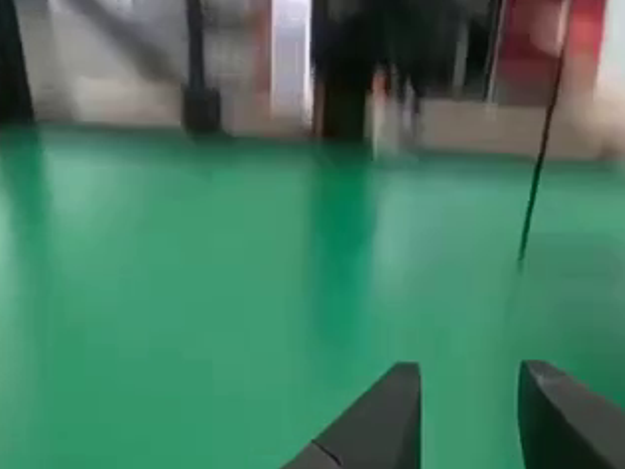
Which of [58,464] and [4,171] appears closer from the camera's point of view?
[58,464]

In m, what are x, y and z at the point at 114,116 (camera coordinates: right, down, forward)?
(-0.209, -0.126, 0.734)

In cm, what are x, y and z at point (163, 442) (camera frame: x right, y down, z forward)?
(-6.6, 9.4, 29.4)

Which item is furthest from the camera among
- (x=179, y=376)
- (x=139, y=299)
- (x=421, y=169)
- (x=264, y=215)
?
(x=421, y=169)

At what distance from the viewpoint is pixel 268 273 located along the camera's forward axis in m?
0.433

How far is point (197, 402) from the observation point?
31.9 cm

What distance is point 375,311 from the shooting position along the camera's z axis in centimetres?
39.4

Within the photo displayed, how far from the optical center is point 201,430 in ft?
0.986

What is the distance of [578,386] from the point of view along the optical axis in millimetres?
88

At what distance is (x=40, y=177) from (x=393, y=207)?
295 mm

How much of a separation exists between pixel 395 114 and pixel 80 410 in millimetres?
482

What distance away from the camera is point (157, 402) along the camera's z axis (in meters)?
0.319

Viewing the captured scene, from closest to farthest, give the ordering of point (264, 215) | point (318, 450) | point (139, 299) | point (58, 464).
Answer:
point (318, 450) → point (58, 464) → point (139, 299) → point (264, 215)

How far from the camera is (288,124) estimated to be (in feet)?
2.399

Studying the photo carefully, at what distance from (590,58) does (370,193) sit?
22.6cm

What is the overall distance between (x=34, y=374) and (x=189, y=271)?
12.1 centimetres

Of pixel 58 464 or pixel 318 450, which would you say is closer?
pixel 318 450

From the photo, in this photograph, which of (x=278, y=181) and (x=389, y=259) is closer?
(x=389, y=259)

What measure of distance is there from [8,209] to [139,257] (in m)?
0.131

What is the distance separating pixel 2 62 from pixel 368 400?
72.1cm

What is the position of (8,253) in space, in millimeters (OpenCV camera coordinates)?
(-196, 14, 449)

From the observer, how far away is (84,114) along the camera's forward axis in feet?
2.412

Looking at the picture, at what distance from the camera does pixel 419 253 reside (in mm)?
462
